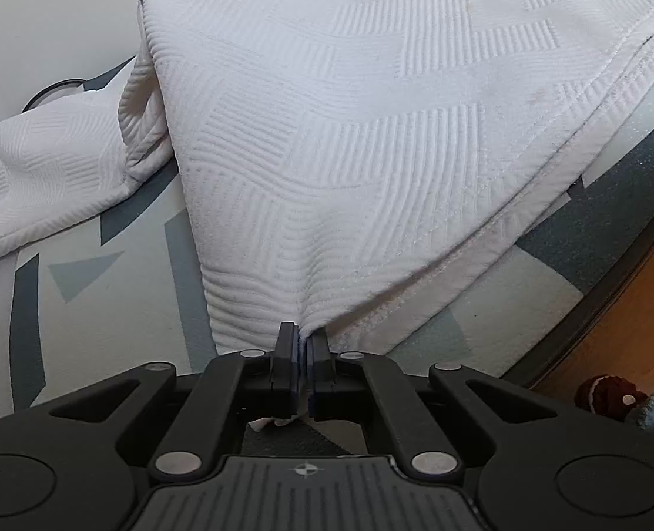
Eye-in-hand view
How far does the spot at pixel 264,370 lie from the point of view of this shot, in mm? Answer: 107 millimeters
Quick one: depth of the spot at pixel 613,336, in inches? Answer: 30.9 inches
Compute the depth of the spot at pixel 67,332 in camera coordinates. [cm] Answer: 23.4 centimeters
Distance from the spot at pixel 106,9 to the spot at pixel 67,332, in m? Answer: 0.514 meters
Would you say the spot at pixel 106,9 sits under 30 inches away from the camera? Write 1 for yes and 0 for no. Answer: 1
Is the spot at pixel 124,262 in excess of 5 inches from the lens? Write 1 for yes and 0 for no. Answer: 1
